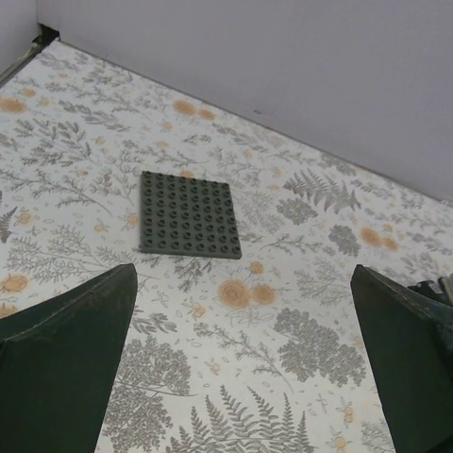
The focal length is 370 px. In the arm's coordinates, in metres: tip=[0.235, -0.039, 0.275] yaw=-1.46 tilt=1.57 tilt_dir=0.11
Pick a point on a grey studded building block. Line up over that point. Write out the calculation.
Grey studded building block: pixel (187, 214)
Going straight down, the gripper lands at: (134, 418)
Error right in the picture ≈ 0.019 m
Error up in the picture ≈ 0.244 m
Picture right, in the arm's axes = (cos(yaw), sin(yaw)) = (cos(-1.46), sin(-1.46)) = (0.111, -0.994)
Picture up, in the arm's axes = (-sin(yaw), cos(yaw)) = (0.994, 0.111)
Move = error right × picture right + error up × picture up = 0.019 × (0.111, -0.994) + 0.244 × (0.994, 0.111) = (0.245, 0.008) m
New position = tip + move = (0.235, -0.039) + (0.245, 0.008) = (0.480, -0.031) m
Length of the move = √(0.245² + 0.008²) = 0.245 m
Lined up already (within 0.02 m)? 0.245 ≥ 0.02, so no
